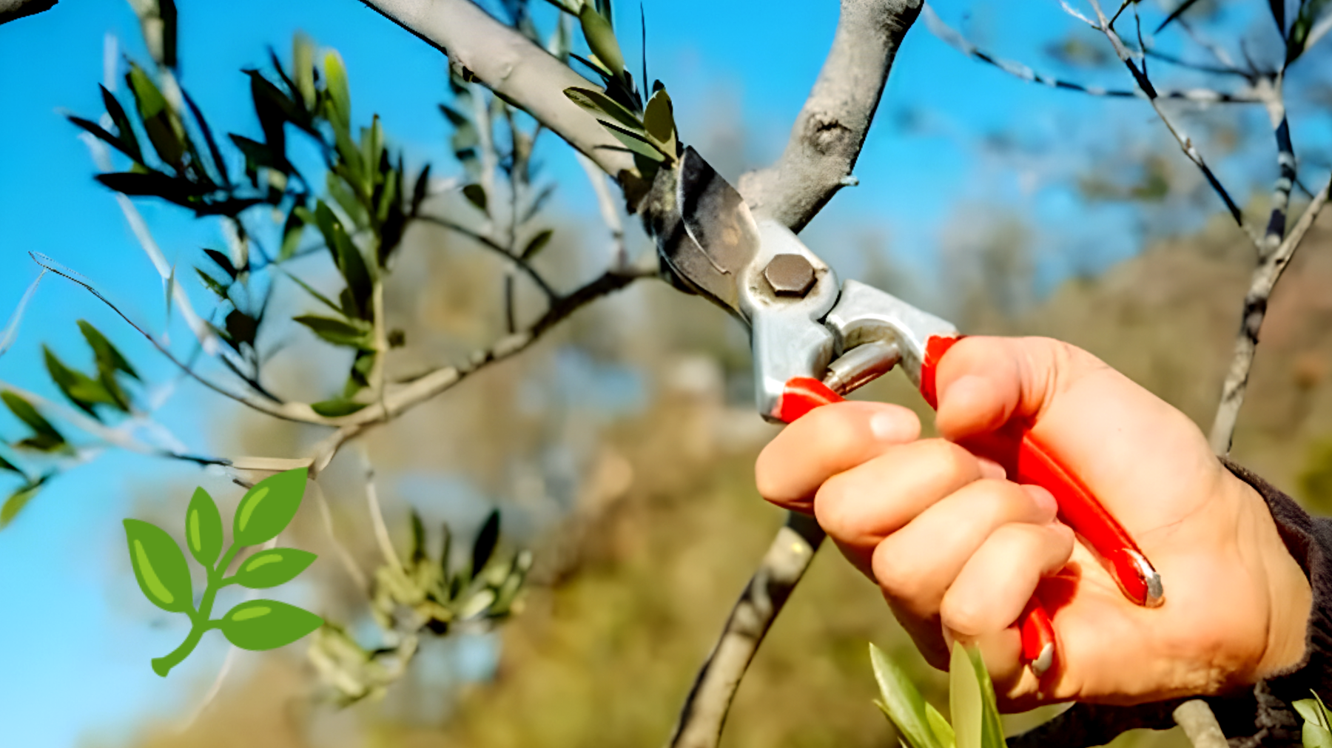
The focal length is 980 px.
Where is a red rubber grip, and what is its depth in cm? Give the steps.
Pixel: (1065, 494)
Edge pixels: (926, 342), (1160, 601)
Span in the image = sqrt((1160 - 926)^2 + (601 - 342)^2) = 349 px
Real span ≈ 9.6 cm
Distance = focal length * real span / span in the image = 980 * 9.6 / 349 = 27.0 cm
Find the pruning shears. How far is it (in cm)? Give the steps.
Pixel: (857, 351)
Edge pixels: (673, 196), (1160, 603)
Span in the image = sqrt((1160 - 673)^2 + (603 - 196)^2) = 635 px
Real span ≈ 18.8 cm
Distance = focal length * real span / span in the image = 980 * 18.8 / 635 = 29.0 cm
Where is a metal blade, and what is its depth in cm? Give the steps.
Pixel: (712, 231)
Edge pixels: (695, 151), (732, 311)
Span in the image = sqrt((732 - 695)^2 + (311 - 151)^2) = 164 px
Real span ≈ 5.0 cm
Distance = focal length * real span / span in the image = 980 * 5.0 / 164 = 29.9 cm
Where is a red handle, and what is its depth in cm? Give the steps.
Pixel: (1030, 618)
Edge pixels: (792, 378), (1054, 658)
Span in the image = sqrt((1054 - 792)^2 + (658 - 378)^2) = 383 px
Real span ≈ 9.8 cm
Distance = focal length * real span / span in the image = 980 * 9.8 / 383 = 25.1 cm
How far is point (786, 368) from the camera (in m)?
0.280
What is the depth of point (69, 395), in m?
0.347
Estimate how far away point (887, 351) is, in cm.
28.4
